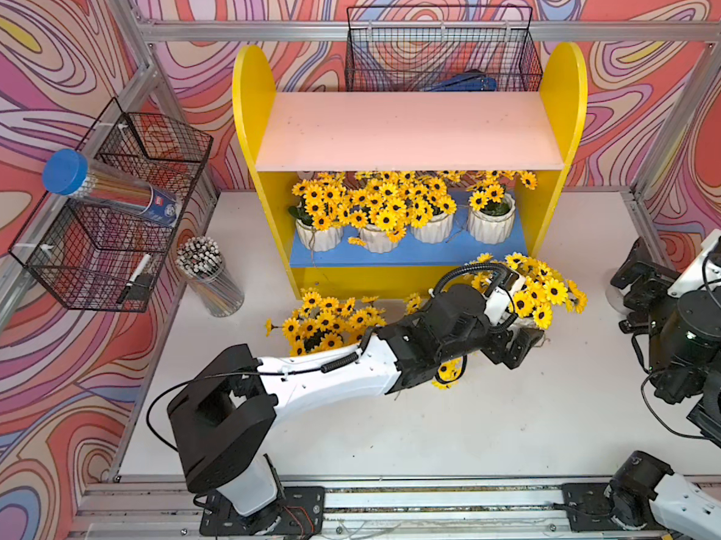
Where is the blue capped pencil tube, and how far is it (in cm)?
(68, 172), 63.4 cm
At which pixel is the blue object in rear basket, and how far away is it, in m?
(473, 81), 0.904 m
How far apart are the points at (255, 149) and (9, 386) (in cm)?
48.2
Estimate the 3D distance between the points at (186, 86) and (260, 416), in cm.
85.8
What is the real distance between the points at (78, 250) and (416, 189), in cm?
56.8
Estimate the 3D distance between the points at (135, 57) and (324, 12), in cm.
40.2
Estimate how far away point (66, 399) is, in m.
0.737
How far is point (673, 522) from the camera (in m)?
0.612
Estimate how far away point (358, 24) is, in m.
0.913
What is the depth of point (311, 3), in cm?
89.5
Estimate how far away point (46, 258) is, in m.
0.644
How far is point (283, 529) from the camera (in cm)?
72.5
